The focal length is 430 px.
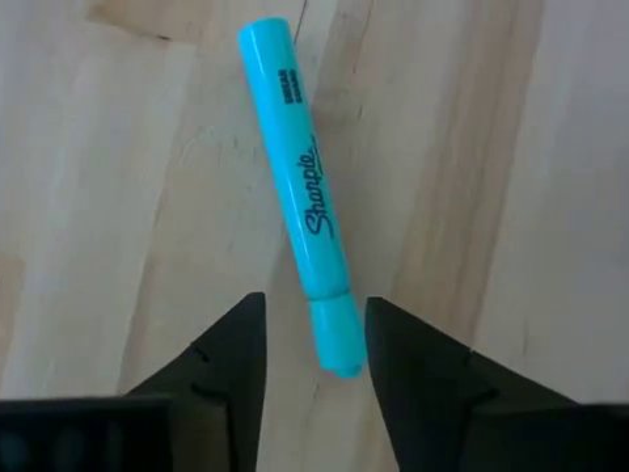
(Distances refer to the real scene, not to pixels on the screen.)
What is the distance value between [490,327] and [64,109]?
0.172 meters

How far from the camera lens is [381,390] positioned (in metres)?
0.093

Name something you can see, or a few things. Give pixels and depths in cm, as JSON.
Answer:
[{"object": "teal marker", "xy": [304, 197], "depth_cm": 13.4}]

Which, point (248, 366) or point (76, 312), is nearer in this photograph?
point (248, 366)

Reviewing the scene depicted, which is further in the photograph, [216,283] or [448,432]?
[216,283]

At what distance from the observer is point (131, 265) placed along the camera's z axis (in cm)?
14.9

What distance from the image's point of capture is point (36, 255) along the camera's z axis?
0.148 metres

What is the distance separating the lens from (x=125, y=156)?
0.487ft

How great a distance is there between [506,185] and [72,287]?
0.161 m

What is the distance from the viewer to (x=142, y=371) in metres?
0.150

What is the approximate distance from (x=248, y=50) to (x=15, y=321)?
0.129 metres

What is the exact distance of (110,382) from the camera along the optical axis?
0.490ft

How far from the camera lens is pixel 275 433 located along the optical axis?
0.500 feet

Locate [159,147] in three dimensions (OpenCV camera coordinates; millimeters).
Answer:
(-56, -32, 149)

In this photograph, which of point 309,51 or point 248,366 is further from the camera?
point 309,51

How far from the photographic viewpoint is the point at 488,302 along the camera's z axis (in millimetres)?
155

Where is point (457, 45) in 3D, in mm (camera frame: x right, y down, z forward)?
(50, -67, 154)

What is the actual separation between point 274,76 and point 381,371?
94mm
